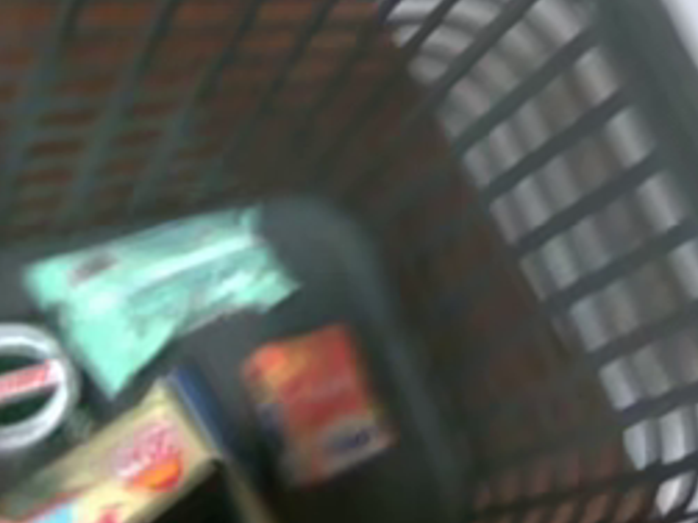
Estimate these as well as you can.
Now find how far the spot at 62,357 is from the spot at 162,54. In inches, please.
6.2
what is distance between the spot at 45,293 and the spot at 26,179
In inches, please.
2.6
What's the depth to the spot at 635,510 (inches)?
16.7
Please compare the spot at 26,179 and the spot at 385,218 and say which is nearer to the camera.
spot at 26,179
